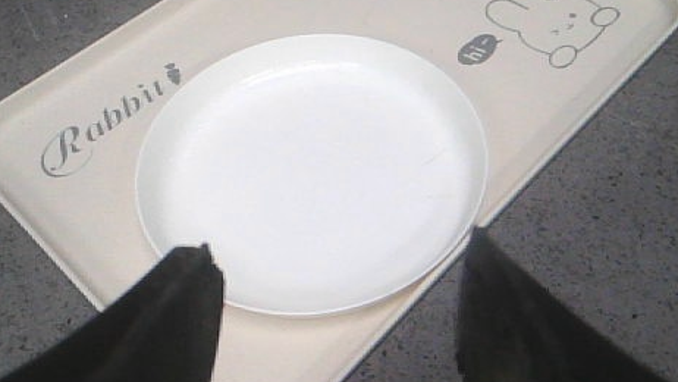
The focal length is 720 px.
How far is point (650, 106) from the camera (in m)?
0.411
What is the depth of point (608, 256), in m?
0.351
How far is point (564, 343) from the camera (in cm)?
8.6
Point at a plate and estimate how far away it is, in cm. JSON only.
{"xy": [320, 157], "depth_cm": 39.7}
